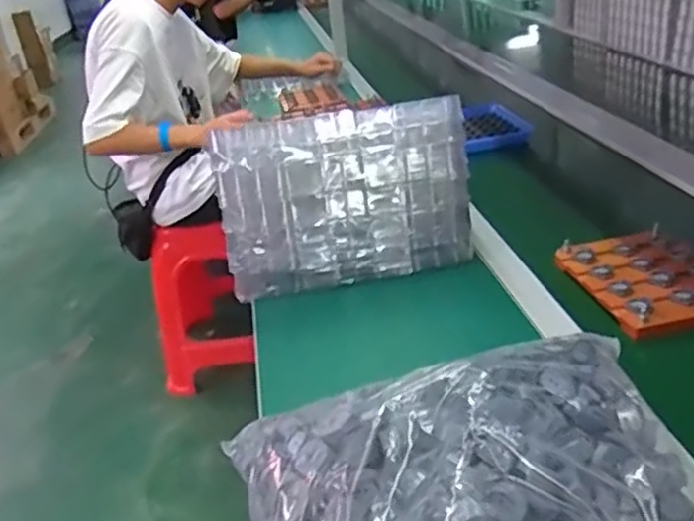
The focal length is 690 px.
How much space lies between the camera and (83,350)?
6.415ft

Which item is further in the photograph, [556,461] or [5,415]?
[5,415]

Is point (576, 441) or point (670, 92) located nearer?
point (576, 441)

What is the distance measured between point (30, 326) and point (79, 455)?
0.517 metres

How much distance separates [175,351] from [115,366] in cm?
28.1

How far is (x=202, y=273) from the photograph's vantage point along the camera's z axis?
6.381 feet

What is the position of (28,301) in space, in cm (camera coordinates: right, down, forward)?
(-98.9, 12.7, 213.5)

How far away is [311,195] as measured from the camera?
2.585 feet

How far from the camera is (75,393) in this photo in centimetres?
184.2

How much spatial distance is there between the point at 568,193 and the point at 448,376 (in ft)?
5.355

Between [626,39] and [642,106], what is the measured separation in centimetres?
16.6

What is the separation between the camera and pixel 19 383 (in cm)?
190.8

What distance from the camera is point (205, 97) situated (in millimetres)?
1685

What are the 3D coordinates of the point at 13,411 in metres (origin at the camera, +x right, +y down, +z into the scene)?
(-0.884, 0.400, 1.825)

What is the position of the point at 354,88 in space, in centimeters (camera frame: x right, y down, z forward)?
(2.0, -42.5, 170.0)

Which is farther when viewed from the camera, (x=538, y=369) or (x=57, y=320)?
(x=57, y=320)

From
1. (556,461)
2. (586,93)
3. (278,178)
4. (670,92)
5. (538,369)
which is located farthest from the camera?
(586,93)

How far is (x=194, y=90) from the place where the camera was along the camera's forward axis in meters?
1.645

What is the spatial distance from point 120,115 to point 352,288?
2.601ft

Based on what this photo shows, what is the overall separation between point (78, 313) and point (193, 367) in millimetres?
542

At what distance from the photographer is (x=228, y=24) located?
2.683m

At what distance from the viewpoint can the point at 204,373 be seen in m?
1.762

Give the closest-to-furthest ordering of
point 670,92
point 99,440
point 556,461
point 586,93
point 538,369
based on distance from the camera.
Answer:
1. point 556,461
2. point 538,369
3. point 670,92
4. point 99,440
5. point 586,93
